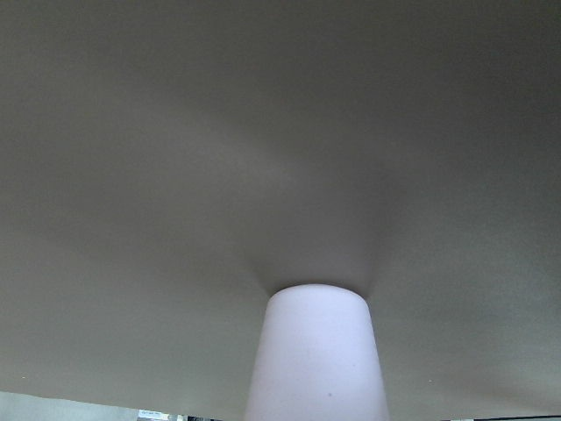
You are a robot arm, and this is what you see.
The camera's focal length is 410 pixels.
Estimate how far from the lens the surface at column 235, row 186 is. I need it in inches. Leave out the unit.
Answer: 6.2
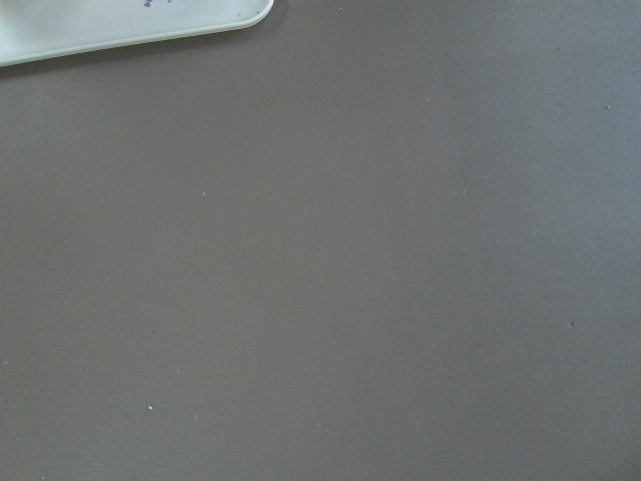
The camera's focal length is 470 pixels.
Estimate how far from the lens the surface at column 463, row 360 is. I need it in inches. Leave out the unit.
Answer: 15.4
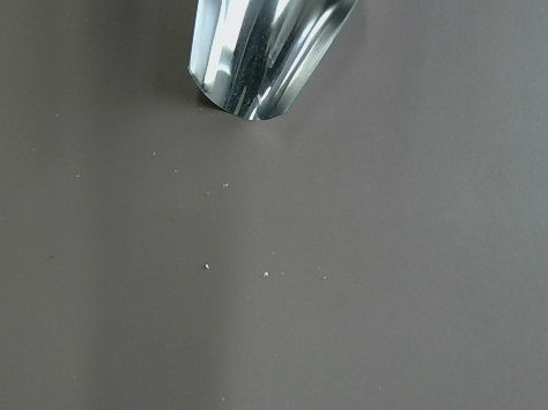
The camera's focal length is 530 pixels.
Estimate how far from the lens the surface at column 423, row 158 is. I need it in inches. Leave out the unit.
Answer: 13.6
